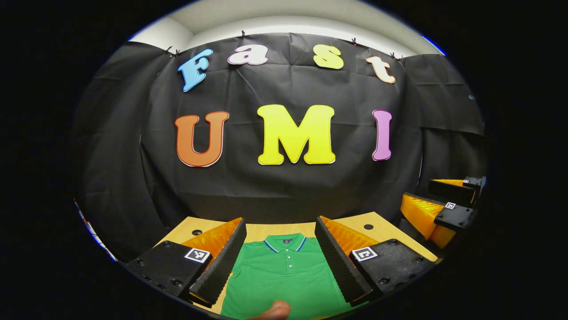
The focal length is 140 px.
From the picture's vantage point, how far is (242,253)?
0.419 metres

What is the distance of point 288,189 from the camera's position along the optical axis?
0.618 m

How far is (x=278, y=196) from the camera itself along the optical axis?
0.620m

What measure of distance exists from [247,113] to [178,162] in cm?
45.1

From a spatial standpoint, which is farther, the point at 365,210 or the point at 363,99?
the point at 365,210

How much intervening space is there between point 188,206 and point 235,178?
347 millimetres

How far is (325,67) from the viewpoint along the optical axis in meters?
0.564

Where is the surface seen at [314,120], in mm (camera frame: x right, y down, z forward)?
(139, -216, 596)

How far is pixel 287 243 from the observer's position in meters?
0.486

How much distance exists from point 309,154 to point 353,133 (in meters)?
0.246

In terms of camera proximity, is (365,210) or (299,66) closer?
(299,66)

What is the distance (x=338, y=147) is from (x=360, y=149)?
120mm

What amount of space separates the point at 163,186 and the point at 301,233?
76.3 cm

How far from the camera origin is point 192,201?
60.0cm

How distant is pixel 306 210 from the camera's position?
25.31 inches

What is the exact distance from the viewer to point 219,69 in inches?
22.32

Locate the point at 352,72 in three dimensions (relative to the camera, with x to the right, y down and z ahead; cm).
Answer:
(38.4, -57.0, 56.3)

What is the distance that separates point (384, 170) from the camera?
1.970 feet

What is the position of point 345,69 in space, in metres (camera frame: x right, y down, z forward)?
(0.340, -0.584, 0.562)

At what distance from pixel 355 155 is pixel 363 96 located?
14.41 inches
